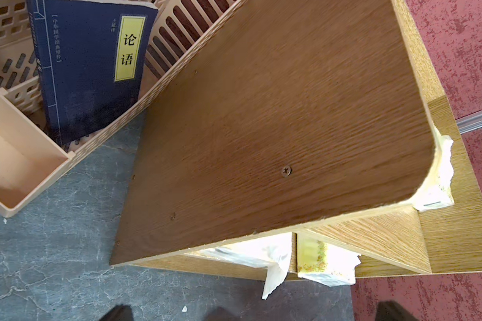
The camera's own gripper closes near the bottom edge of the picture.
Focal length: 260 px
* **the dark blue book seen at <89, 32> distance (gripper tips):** 32.8 cm
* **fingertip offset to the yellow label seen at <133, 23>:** 15.0 cm to the left / 9.8 cm up / 29.5 cm forward
